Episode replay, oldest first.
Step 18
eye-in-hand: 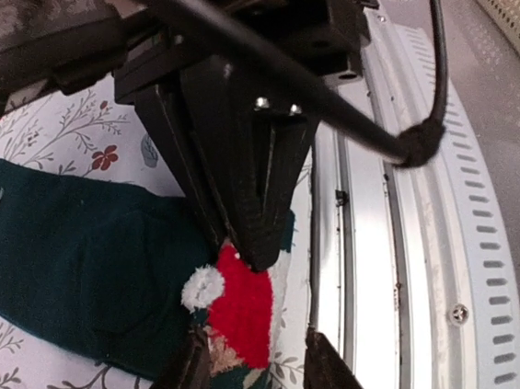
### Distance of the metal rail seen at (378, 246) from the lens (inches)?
6.0

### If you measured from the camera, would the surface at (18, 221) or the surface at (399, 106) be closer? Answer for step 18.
surface at (18, 221)

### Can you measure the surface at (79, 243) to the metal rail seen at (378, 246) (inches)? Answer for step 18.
5.9

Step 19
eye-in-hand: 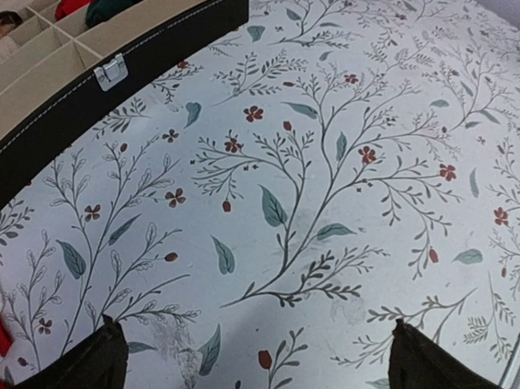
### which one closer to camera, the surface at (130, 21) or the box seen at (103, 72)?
box seen at (103, 72)

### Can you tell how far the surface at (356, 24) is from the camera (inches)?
12.8

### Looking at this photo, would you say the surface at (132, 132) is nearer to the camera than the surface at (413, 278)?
No.

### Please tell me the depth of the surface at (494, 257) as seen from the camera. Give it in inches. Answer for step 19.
7.6

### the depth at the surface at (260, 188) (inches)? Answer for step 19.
8.5

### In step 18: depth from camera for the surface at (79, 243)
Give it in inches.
5.3

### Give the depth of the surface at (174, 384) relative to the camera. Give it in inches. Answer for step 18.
2.5

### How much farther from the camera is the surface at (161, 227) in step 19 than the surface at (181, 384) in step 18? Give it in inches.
5.3

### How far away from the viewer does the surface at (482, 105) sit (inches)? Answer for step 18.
8.6

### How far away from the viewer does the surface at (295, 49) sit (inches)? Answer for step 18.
3.8

